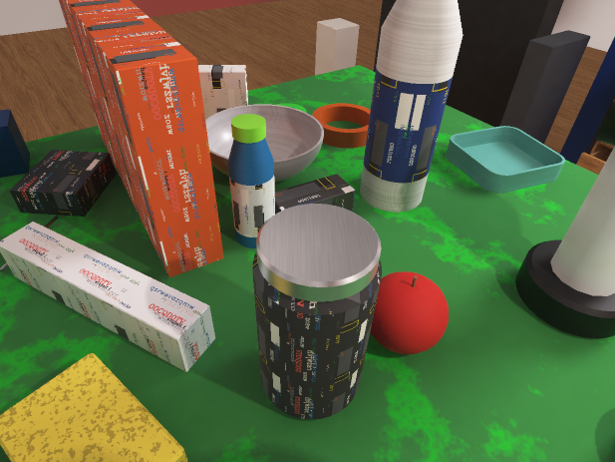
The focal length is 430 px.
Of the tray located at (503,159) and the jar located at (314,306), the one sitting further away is the tray.
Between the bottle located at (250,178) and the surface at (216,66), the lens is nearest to the bottle located at (250,178).
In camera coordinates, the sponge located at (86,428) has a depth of 26.7 centimetres.
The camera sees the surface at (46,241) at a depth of 37.4 centimetres.
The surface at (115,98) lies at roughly 32.6 centimetres from the camera.
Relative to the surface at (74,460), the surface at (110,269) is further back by 9.8 centimetres.
